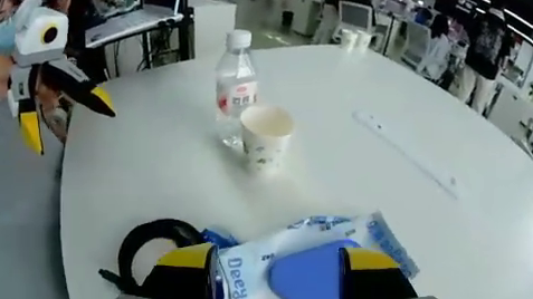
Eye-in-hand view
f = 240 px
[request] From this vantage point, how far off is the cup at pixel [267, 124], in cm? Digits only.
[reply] 29.6
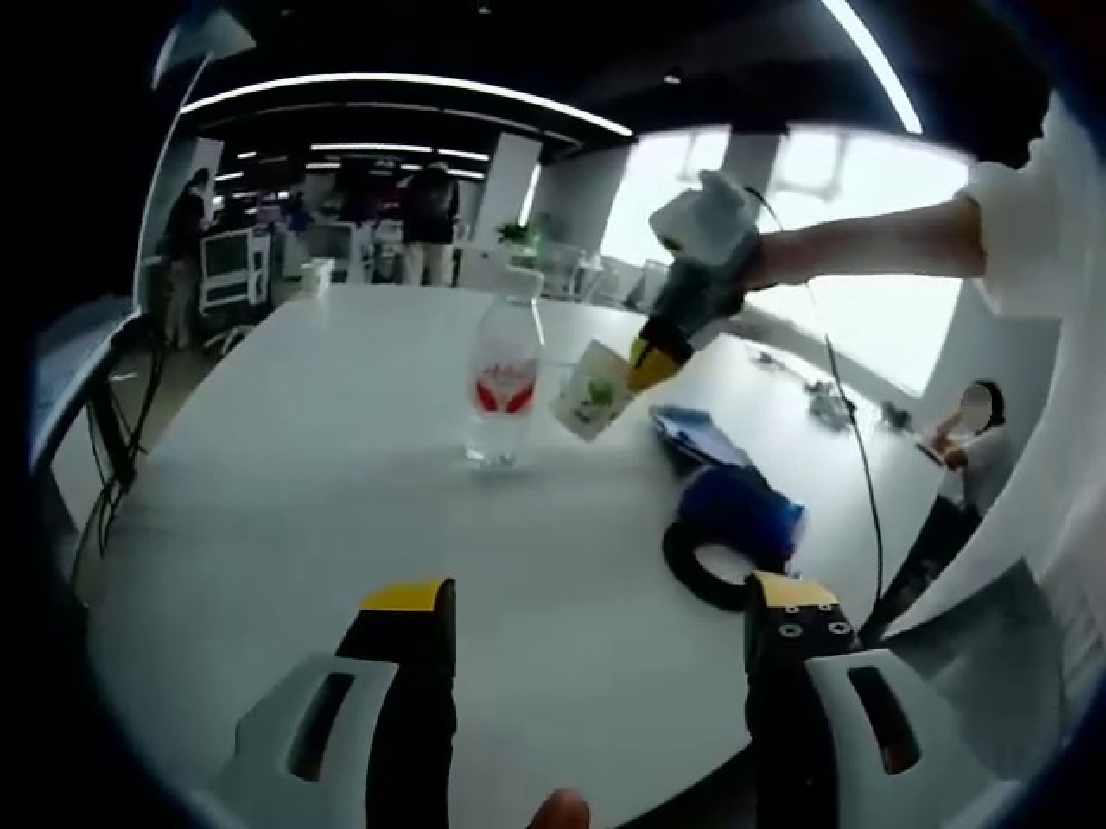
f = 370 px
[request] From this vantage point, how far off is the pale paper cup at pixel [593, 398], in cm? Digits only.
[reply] 33.3
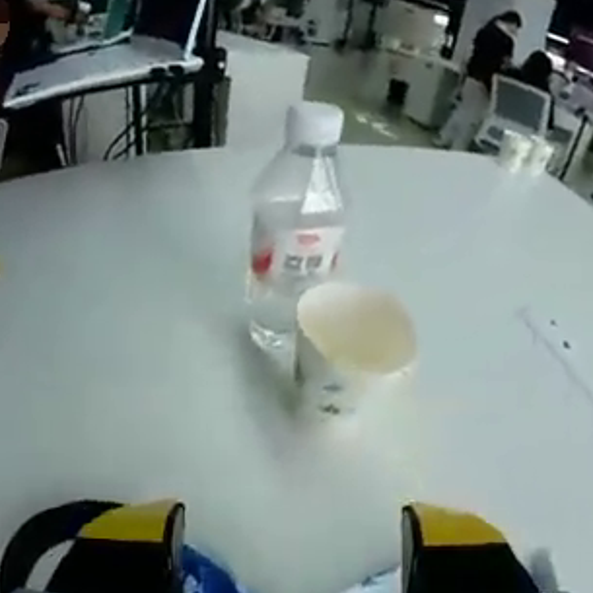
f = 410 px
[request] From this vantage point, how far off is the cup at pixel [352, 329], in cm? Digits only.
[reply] 22.5
